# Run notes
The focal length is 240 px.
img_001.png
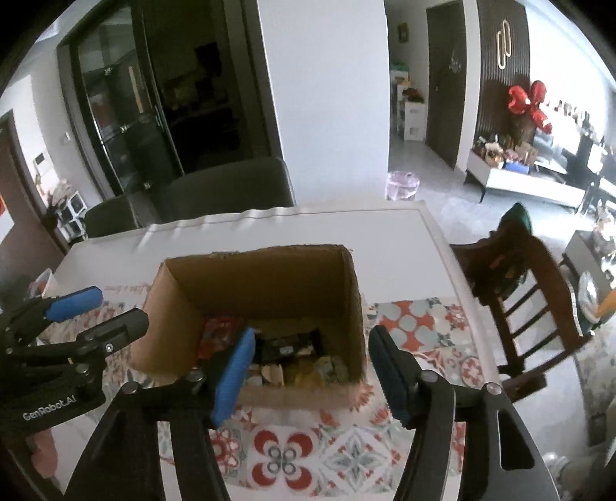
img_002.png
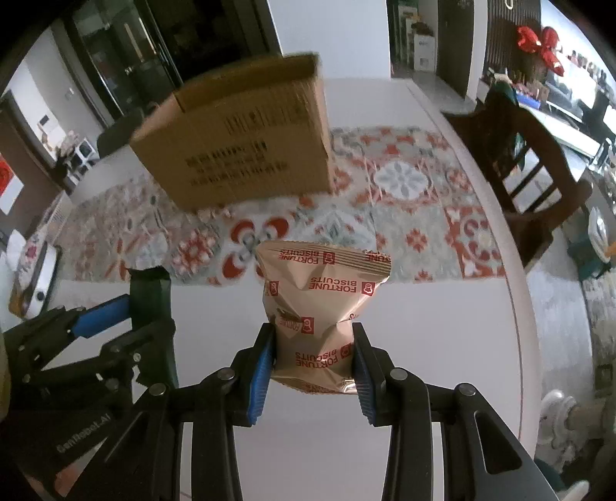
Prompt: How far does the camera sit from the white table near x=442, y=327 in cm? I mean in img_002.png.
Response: 19.1

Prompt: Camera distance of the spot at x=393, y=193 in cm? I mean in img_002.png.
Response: 27.1

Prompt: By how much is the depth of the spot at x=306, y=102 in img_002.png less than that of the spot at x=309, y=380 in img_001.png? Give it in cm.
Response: 10.9

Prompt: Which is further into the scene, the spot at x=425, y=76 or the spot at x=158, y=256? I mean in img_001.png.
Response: spot at x=425, y=76

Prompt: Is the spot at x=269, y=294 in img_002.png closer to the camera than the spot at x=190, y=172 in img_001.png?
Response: Yes

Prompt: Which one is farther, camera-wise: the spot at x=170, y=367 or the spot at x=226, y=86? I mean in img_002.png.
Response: spot at x=226, y=86

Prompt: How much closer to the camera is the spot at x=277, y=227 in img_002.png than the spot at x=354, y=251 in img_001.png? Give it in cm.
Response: 17.3

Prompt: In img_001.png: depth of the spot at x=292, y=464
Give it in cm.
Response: 21.4

